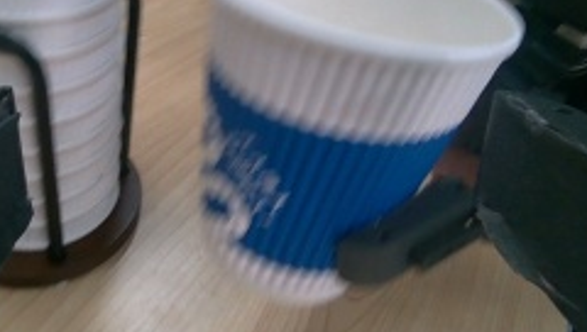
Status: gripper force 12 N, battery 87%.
Determine the distance from the cup located at (333, 123) to the spot at (309, 203). A rough figure will do. 25 mm
At what distance from the camera does the cup located at (333, 123) appear? A rough figure will do. 119 mm
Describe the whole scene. A white ribbed paper cup with a blue band and white markings is tilted beside dark gripper fingers. To the left, a stack of white items stands in a dark holder with a round brown base. Everything is above or on a light wood-grain surface.
is the spot at (64, 32) behind the spot at (258, 45) depth-wise
(Y/N) Y
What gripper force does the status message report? The reported gripper force is 12 N.
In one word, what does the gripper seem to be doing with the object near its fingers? Grasping
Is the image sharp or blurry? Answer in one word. Blurry
